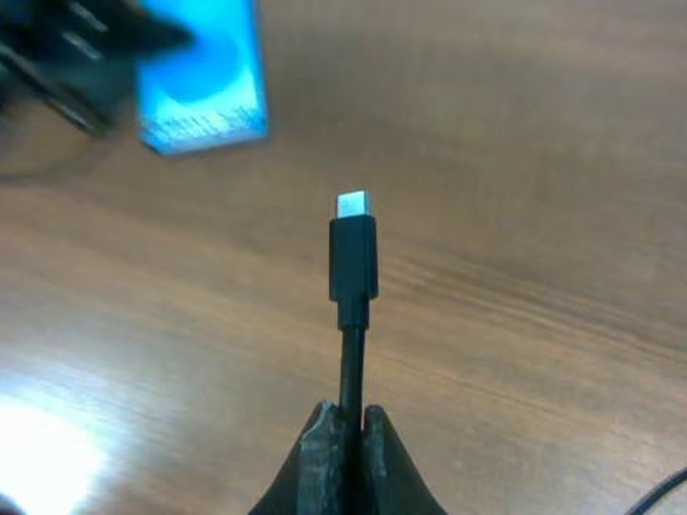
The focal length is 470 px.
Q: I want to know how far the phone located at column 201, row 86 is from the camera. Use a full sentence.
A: The phone located at column 201, row 86 appears at a camera distance of 284mm.
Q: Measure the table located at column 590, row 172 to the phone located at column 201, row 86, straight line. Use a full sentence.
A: distance from the table located at column 590, row 172 to the phone located at column 201, row 86 is roughly 355mm
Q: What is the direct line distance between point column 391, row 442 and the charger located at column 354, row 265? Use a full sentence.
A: As the crow flies, point column 391, row 442 to the charger located at column 354, row 265 is 41mm.
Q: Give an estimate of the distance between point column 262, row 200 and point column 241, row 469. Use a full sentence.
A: The segment joining point column 262, row 200 and point column 241, row 469 has a length of 258mm.
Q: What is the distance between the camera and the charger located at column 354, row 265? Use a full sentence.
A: The charger located at column 354, row 265 sits 102mm from the camera.
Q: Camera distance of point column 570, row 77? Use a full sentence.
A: The z-distance from the camera to point column 570, row 77 is 466mm.
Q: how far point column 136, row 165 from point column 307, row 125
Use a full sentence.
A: The direct distance between point column 136, row 165 and point column 307, row 125 works out to 199mm.
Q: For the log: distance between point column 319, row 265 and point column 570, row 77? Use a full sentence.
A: The 3D distance between point column 319, row 265 and point column 570, row 77 comes to 320mm.
